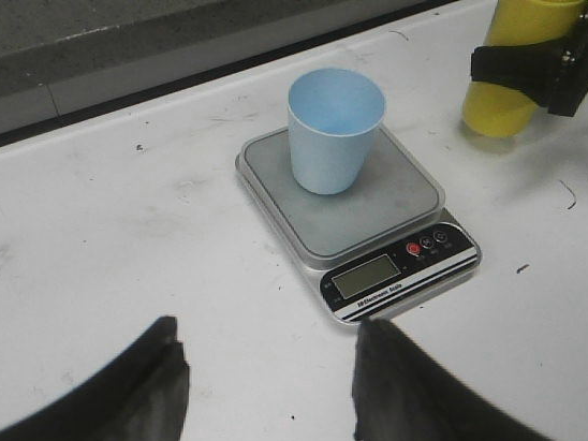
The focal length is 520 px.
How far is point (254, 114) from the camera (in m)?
0.556
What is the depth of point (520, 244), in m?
0.473
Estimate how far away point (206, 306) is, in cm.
42.3
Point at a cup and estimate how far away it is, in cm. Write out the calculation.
Position in the image: (337, 106)
Endpoints: (335, 69), (338, 192)
Size in the image = √((338 - 335)² + (192 - 69)²) = 123 px
Physical size ≈ 9.8 cm
Distance from the camera = focal length · physical size / size in the image = 520 · 9.8 / 123 = 41.4 cm
